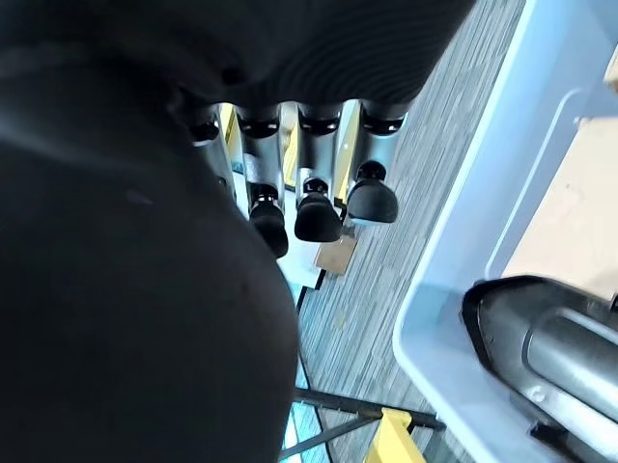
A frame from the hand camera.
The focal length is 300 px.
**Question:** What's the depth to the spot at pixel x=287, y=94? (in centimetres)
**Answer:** About 6.8 centimetres.

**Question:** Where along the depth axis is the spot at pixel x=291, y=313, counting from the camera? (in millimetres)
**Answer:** About 64 millimetres.

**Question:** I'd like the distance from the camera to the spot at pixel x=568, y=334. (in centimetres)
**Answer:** About 28.6 centimetres.

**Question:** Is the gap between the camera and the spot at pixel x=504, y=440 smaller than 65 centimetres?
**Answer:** Yes.

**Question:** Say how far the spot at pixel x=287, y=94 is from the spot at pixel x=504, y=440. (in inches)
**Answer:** About 14.0 inches.

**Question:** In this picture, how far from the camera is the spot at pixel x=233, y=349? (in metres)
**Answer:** About 0.051 metres.

